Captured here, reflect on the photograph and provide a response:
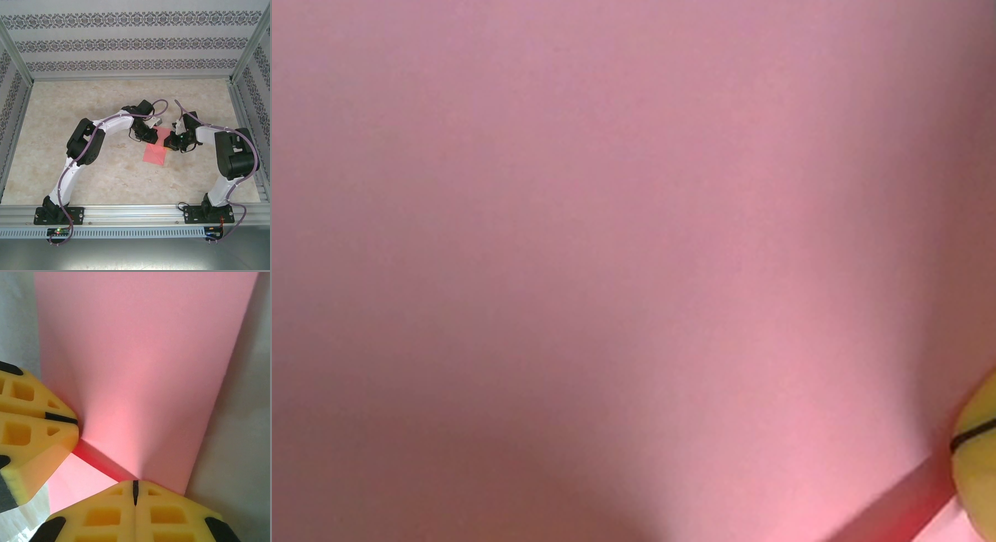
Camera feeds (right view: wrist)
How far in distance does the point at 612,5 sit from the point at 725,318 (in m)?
0.03

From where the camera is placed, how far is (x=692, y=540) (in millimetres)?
95

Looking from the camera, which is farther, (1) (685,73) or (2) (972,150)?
(2) (972,150)

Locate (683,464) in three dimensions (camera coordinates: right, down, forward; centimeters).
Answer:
(0.5, 2.1, 9.3)

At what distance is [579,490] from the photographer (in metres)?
0.09

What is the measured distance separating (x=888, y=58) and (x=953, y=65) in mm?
10

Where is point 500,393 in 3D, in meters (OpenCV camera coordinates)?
(-0.012, 0.011, 0.081)

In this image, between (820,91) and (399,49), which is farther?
(820,91)

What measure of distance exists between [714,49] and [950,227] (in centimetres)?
4.1

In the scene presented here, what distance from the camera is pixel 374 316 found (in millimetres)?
75

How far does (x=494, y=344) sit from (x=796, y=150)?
0.04 meters

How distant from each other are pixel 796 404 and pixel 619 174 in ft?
0.12

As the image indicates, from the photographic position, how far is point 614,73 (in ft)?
0.27

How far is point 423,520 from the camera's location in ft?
0.26

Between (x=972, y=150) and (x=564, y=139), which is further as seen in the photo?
(x=972, y=150)

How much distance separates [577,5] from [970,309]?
0.213 feet

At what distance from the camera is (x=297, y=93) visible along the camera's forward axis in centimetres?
7.0

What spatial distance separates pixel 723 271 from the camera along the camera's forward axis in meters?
0.09

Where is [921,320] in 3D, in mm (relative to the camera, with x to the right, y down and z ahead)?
(36, 6, 107)

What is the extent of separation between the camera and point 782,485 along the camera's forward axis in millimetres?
100

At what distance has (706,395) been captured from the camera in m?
0.09
